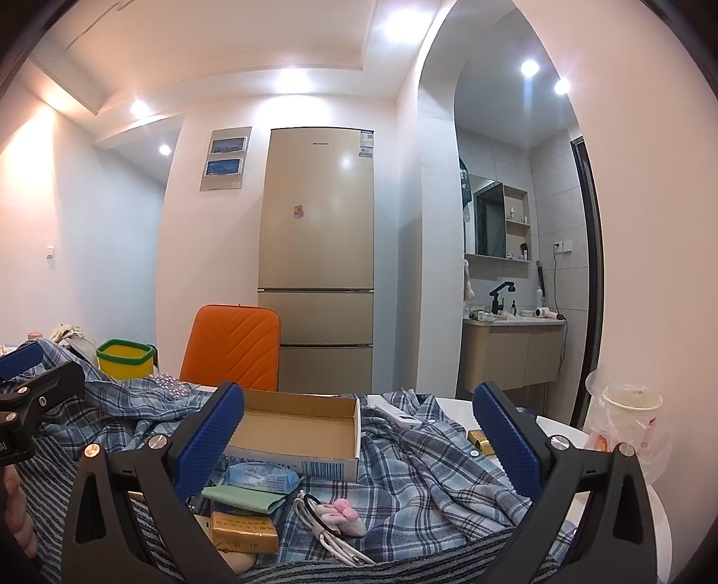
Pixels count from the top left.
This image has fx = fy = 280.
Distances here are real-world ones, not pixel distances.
Q1. How far is point (x=497, y=323) to point (x=515, y=167)?
A1. roughly 1.48 meters

Q2. Range to point (x=241, y=325)?
A2. roughly 0.78 meters

Q3. In this image, which is closer: point (x=515, y=167) or point (x=171, y=325)?
A3. point (x=171, y=325)

Q4. What's the z-distance of point (x=286, y=518) from the camera?
A4. roughly 0.20 meters

Q5. Would you say point (x=497, y=323) or point (x=321, y=91) is farther from the camera?
A5. point (x=321, y=91)

Q6. Find the distance between point (x=286, y=518) and point (x=470, y=245).
A6. roughly 1.91 meters

Q7. Say the depth of point (x=470, y=245).
A7. roughly 1.80 meters

